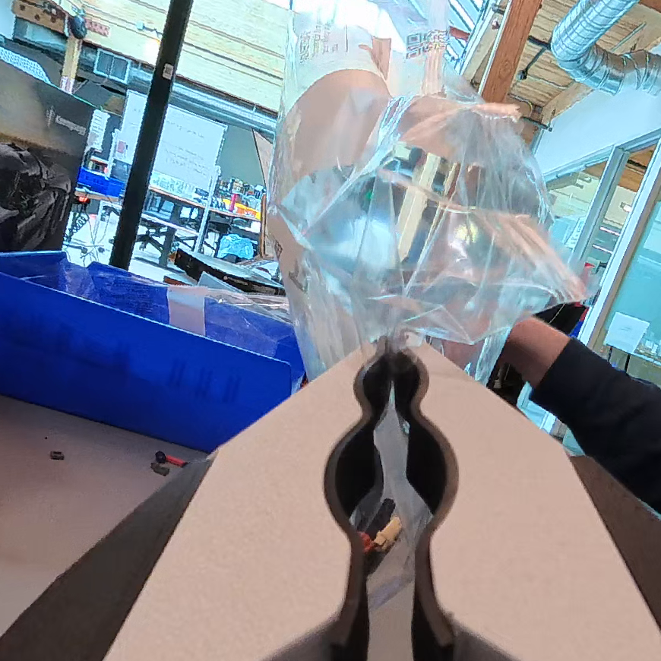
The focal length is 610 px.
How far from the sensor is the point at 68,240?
172.23 inches

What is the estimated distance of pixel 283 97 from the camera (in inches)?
6.82

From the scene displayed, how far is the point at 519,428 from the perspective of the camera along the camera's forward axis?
9.7 centimetres

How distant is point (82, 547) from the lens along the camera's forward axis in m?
0.36

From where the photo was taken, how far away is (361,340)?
0.14 meters

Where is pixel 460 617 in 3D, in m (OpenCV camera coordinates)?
(0.015, 0.033, 0.065)

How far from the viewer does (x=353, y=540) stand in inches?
3.06

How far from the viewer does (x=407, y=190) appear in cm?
13.3

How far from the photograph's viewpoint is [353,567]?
0.07 m

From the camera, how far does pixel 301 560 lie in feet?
0.25
